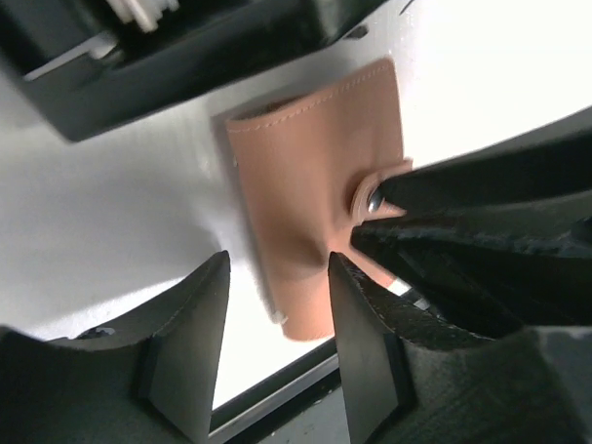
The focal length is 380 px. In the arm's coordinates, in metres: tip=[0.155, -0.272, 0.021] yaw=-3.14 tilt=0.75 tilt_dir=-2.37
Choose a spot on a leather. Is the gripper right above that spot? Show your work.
Leather: at (313, 155)
Spot straight below the gripper: (277, 258)
Error right in the picture ≈ 0.011 m
Error up in the picture ≈ 0.040 m
Picture right, in the arm's axes = (cos(yaw), sin(yaw)) = (cos(-3.14), sin(-3.14)) = (-1.000, -0.002)
Picture up, in the arm's axes = (-sin(yaw), cos(yaw)) = (0.002, -1.000)
Move = error right × picture right + error up × picture up = 0.011 × (-1.000, -0.002) + 0.040 × (0.002, -1.000) = (-0.011, -0.040) m
Target = tip + move = (0.155, -0.272) + (-0.011, -0.040) = (0.144, -0.312) m
Distance to move = √((-0.011)² + (-0.040)²) = 0.041 m
Lined up (within 0.02 m)? 0.041 ≥ 0.02, so no
